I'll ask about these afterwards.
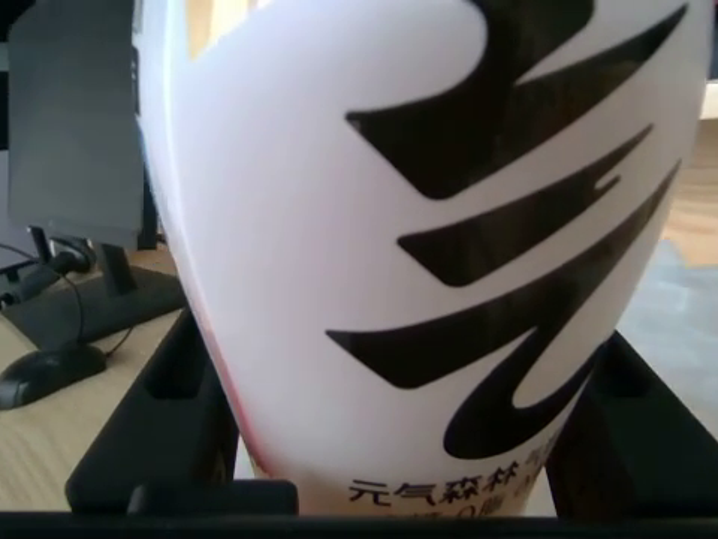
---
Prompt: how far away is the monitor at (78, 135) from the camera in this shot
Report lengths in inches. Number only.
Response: 19

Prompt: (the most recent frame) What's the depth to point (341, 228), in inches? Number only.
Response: 2

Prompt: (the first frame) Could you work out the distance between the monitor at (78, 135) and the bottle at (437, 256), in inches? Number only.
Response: 21

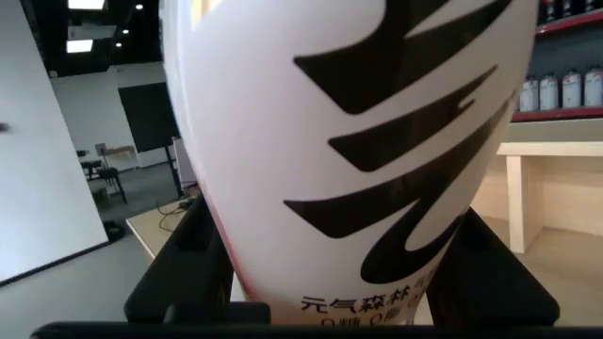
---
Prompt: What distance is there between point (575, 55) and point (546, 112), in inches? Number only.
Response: 14

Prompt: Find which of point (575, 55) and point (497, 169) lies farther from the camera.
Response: point (575, 55)

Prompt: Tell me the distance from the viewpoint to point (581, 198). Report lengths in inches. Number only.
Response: 17

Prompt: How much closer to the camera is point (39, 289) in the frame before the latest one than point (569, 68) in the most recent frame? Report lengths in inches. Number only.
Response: 39

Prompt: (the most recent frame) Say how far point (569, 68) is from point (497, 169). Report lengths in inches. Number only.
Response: 69

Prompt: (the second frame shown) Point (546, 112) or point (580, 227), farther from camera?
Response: point (546, 112)

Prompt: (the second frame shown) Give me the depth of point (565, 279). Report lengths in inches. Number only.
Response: 15

